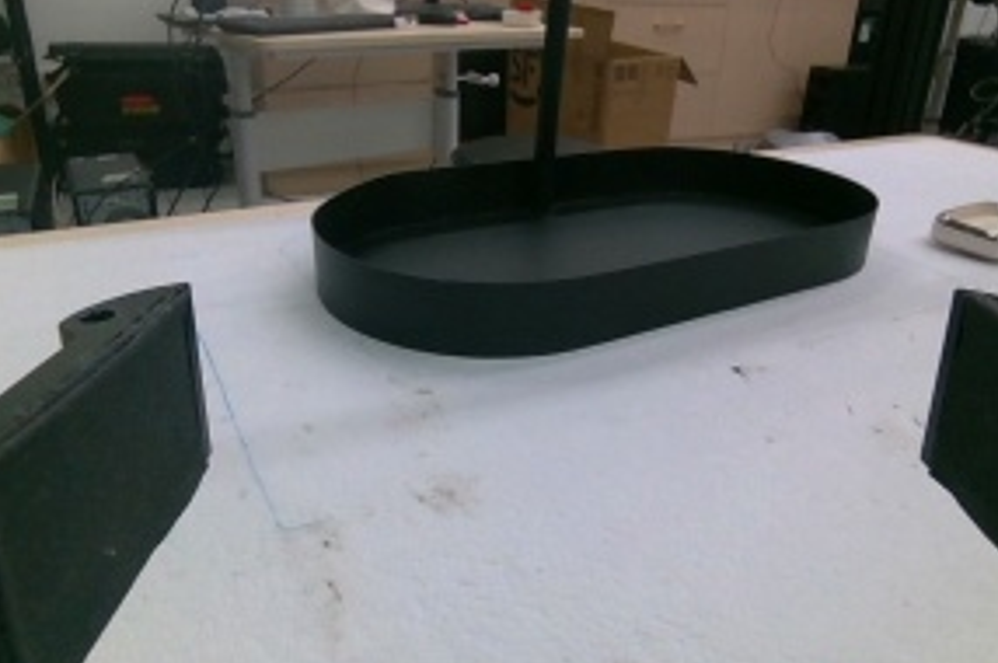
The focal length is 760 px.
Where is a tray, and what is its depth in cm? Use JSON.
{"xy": [682, 232], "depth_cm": 42.0}
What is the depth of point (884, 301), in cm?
34.1
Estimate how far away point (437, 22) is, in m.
1.755
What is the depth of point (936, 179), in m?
0.548
